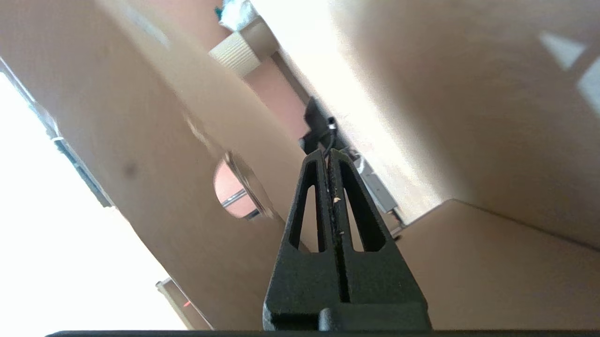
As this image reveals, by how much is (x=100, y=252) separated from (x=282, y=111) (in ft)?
4.109

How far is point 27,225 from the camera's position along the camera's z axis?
5.428 feet

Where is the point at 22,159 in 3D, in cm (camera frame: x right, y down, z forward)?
(-152.0, -6.3, 164.2)

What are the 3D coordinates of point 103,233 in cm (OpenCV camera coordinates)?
(-106.7, 34.1, 163.1)

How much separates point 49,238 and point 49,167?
39.3 cm

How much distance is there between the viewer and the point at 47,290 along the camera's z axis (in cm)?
166.6

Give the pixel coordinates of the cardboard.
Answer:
(140, 141)

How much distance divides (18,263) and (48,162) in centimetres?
59.5

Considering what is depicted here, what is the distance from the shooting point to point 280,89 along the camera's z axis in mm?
1474

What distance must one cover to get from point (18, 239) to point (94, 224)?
45.3cm

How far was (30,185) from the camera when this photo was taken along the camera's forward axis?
1644mm

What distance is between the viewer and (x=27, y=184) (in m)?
1.644

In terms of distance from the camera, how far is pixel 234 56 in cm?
113.8

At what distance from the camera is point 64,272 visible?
1655mm

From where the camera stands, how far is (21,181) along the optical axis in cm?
164.6
